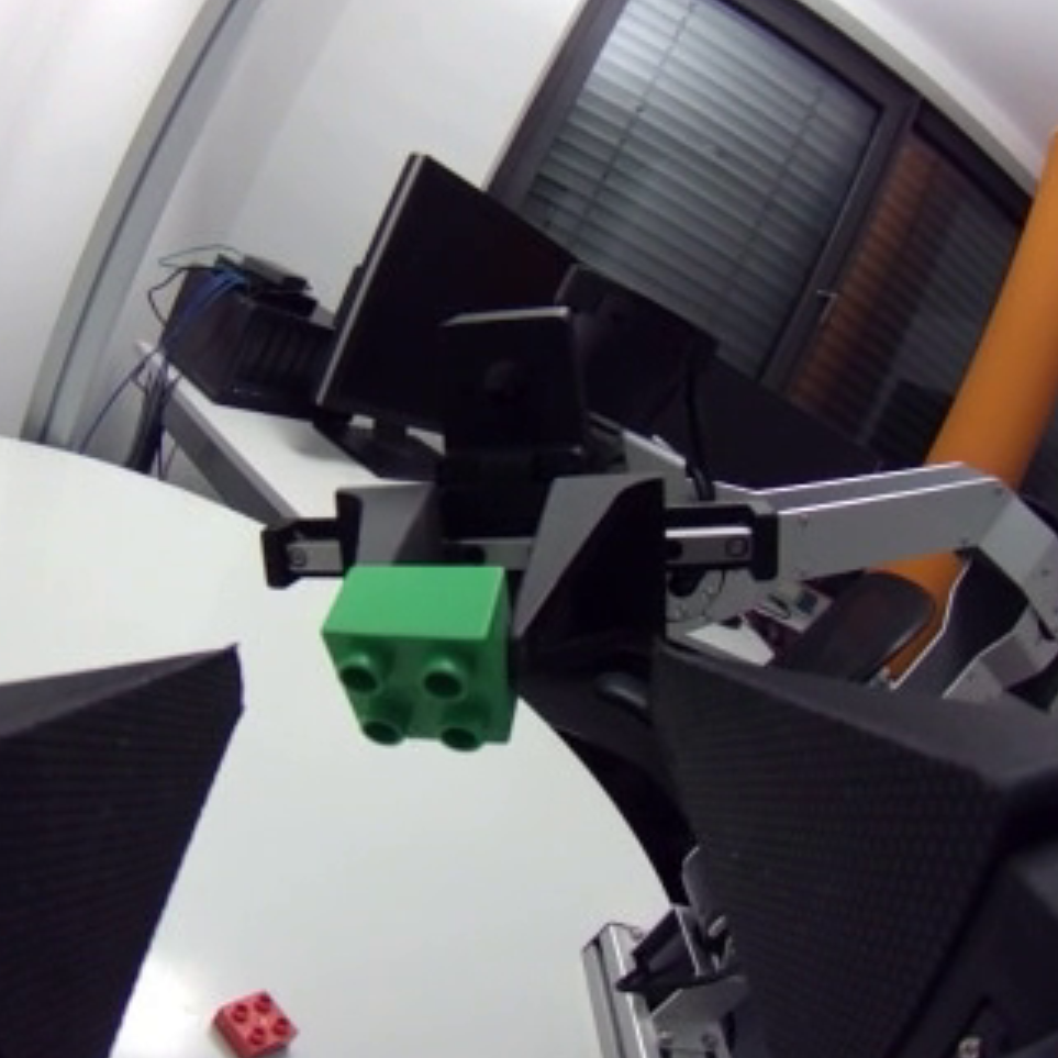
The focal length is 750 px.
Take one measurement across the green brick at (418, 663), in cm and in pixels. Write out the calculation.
Real size ≈ 3.3 cm
Edge pixels: (418, 568), (418, 739)
Apparent size = 739 - 568 = 171 px
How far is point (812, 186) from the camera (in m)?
2.545
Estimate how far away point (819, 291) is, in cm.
263.2
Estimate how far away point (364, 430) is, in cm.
153.6
